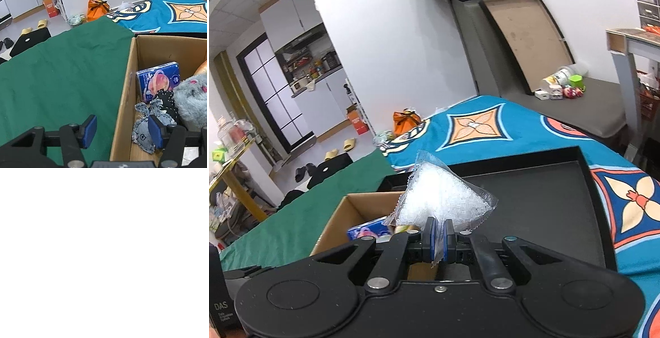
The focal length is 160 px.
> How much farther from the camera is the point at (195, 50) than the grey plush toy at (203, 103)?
6.3 cm.
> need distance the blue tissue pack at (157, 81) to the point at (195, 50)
8.2 cm.
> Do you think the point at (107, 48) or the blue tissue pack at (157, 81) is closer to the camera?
The blue tissue pack at (157, 81).
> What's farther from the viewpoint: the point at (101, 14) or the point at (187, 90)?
The point at (101, 14).
